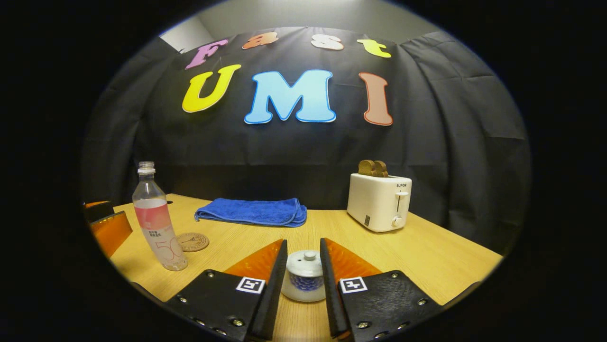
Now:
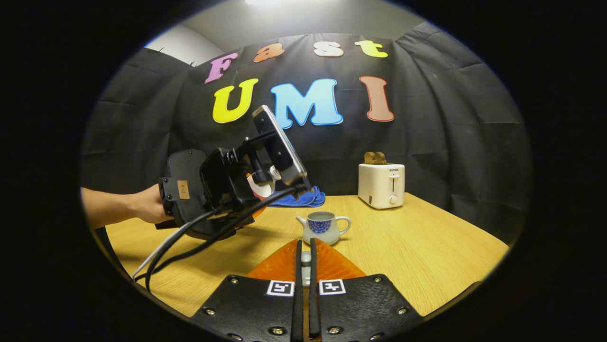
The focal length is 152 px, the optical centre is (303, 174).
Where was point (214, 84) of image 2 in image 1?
[193, 70]
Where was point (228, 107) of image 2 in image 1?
[201, 94]
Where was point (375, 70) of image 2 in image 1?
[376, 68]
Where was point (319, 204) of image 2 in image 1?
[300, 224]
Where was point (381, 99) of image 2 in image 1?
[380, 100]
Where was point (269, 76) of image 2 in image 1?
[254, 63]
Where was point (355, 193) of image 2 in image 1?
[344, 209]
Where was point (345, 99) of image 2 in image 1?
[340, 95]
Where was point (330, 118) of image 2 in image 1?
[320, 114]
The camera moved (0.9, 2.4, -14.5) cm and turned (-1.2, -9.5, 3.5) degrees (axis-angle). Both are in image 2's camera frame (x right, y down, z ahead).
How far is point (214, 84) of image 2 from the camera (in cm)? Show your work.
Match in image 1: (193, 70)
Lens distortion: too large to triangulate
Depth by eye ≈ 72.0 cm
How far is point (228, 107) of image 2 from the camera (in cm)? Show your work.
Match in image 1: (201, 94)
Lens distortion: too large to triangulate
Depth by eye ≈ 71.2 cm
